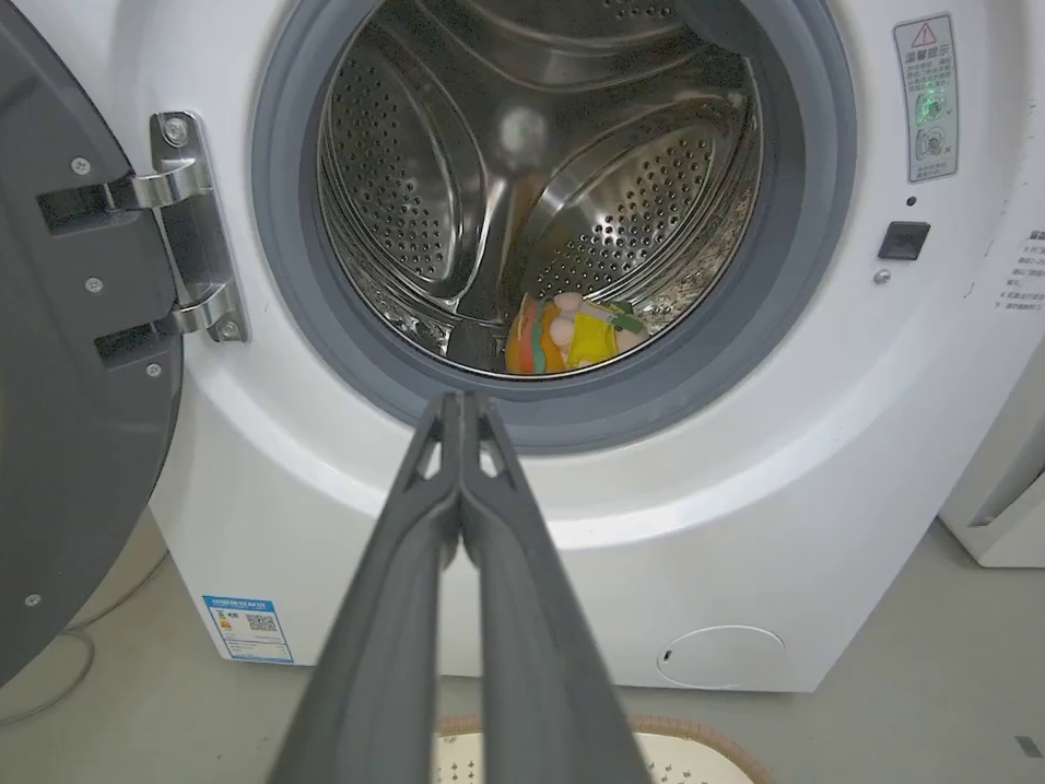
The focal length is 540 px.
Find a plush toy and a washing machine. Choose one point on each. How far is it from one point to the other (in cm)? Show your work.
Plush toy: pixel (570, 334), depth ~ 58.8 cm
Washing machine: pixel (182, 222), depth ~ 31.7 cm
Offset across the image ~ 28.4 cm
Depth offset = 58.8 - 31.7 = 27.1 cm
Distance = sqrt(offset across the image**2 + depth offset**2) = sqrt(28.4**2 + 27.1**2) = 39.3 cm
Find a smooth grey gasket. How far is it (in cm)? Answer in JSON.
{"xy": [589, 410], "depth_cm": 40.1}
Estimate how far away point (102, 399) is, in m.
0.292
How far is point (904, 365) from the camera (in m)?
0.328
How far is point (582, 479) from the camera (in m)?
0.413
